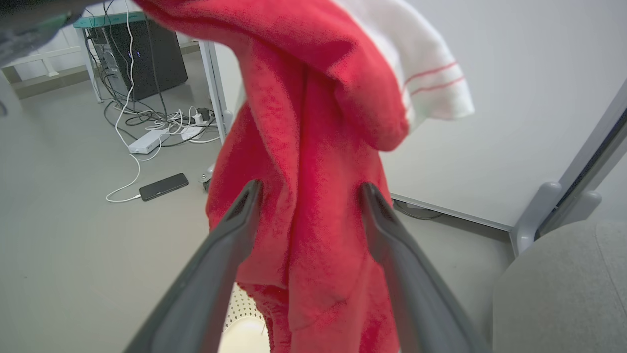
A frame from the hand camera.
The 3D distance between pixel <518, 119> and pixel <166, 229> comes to 955 millimetres.
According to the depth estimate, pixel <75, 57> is 1896 millimetres from the camera.
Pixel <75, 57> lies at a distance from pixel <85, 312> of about 2381 millimetres.
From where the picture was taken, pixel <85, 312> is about 530 millimetres away.
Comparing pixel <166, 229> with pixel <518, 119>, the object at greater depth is pixel <166, 229>.
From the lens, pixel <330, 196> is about 99 millimetres away.
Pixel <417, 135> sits 613 millimetres from the camera.
